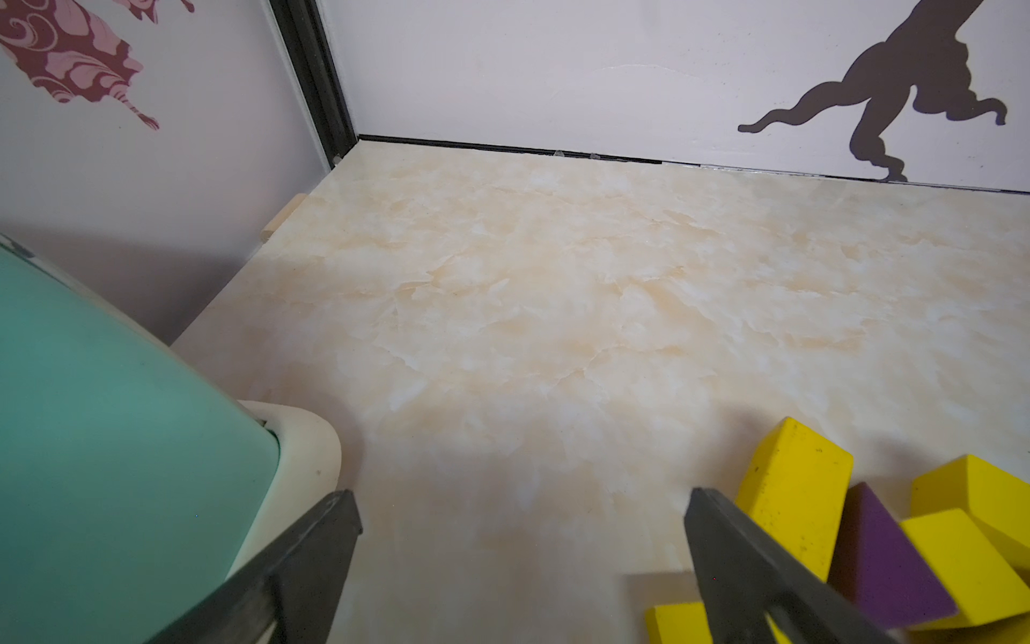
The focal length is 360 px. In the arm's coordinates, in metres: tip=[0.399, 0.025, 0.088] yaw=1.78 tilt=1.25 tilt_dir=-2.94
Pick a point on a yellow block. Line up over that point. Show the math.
Yellow block: at (935, 492)
Where the gripper would land: (516, 576)
Error right in the picture ≈ 0.196 m
Error up in the picture ≈ 0.029 m
Picture right, in the arm's axes = (cos(yaw), sin(yaw)) = (cos(1.78), sin(1.78)) = (-0.208, 0.978)
Picture up, in the arm's axes = (-sin(yaw), cos(yaw)) = (-0.978, -0.208)
Move = error right × picture right + error up × picture up = 0.196 × (-0.208, 0.978) + 0.029 × (-0.978, -0.208) = (-0.069, 0.186) m
New position = tip + move = (0.399, 0.025) + (-0.069, 0.186) = (0.330, 0.211) m
Distance to move = √((-0.069)² + 0.186²) = 0.198 m
Lined up before moving (within 0.02 m)? 0.198 ≥ 0.02, so no
